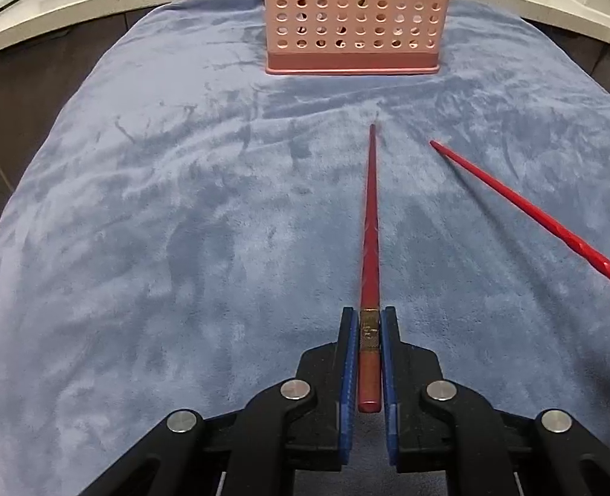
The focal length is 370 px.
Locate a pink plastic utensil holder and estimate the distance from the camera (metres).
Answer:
(352, 4), 0.286 metres

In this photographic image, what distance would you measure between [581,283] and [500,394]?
0.102 m

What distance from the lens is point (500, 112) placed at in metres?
0.296

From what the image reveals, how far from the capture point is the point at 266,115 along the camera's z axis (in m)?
0.297

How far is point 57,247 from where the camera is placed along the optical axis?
214 mm

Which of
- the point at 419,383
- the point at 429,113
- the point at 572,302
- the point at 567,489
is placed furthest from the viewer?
the point at 429,113

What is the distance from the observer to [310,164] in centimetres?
26.0

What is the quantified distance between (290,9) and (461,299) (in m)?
0.288

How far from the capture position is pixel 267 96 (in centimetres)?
31.7

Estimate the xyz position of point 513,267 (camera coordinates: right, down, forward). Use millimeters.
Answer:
(128, 14, 205)

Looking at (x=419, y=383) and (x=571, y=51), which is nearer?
(x=419, y=383)

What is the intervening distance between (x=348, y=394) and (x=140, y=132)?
28.7 centimetres

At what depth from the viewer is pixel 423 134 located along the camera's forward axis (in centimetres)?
28.0

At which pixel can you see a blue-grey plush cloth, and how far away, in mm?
(156, 252), 214 mm

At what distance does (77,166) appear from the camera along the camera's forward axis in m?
0.267

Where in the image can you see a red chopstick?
[370,226]

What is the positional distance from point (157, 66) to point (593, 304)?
47.2 centimetres

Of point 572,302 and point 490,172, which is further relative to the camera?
point 490,172

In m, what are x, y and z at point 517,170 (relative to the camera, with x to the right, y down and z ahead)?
(0.167, -0.060, 0.255)

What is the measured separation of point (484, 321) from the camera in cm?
18.6
